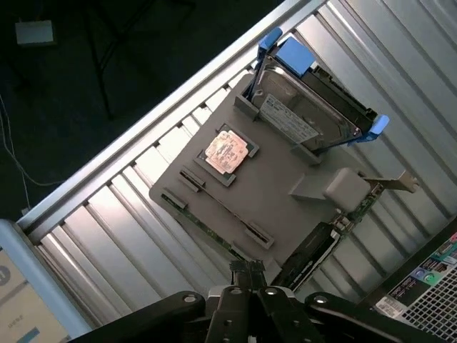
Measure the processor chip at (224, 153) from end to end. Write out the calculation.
True span: about 5.0 cm
Edges: (213, 167), (239, 137)
Span in pixels = sqrt((239 - 213)^2 + (167 - 137)^2) = 40 px
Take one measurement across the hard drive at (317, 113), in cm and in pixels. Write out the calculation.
True span: about 10.3 cm
Edges: (258, 68), (352, 139)
Span in pixels = sqrt((352 - 258)^2 + (139 - 68)^2) = 118 px
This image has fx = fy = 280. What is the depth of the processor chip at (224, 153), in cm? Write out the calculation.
Depth = focal length * true span / span in pixels = 280 * 5.0 / 40 = 35.0 cm
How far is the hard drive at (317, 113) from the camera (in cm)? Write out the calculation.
Depth = focal length * true span / span in pixels = 280 * 10.3 / 118 = 24.4 cm
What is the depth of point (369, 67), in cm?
37.9
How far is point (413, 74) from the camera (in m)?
0.379
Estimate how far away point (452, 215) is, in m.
0.376
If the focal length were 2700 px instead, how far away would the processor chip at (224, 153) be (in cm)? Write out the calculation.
Depth = focal length * true span / span in pixels = 2700 * 5.0 / 40 = 337.5 cm
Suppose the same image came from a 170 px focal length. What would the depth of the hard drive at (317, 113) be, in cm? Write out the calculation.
Depth = focal length * true span / span in pixels = 170 * 10.3 / 118 = 14.8 cm
